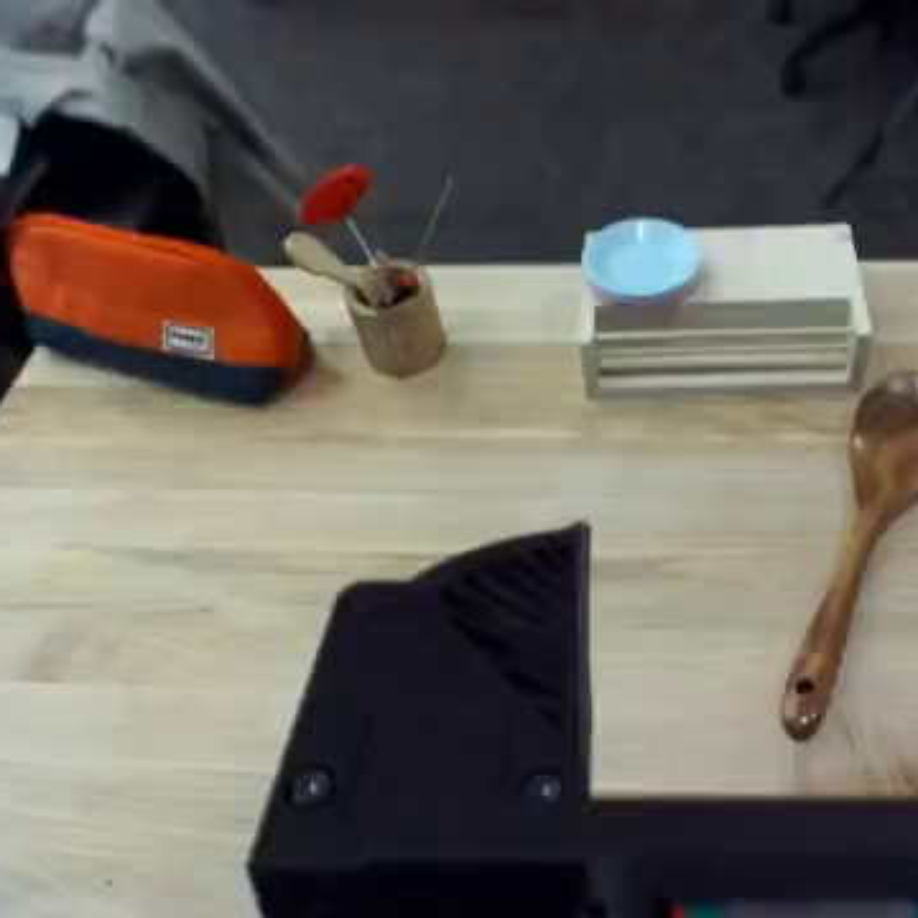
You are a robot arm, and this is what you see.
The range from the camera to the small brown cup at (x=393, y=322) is 24.7 inches.
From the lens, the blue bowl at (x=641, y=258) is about 24.2 inches away.
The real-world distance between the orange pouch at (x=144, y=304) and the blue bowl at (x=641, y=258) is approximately 13.4 inches.
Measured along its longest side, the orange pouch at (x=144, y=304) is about 9.1 inches.
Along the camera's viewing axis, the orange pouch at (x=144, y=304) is 24.9 inches out.
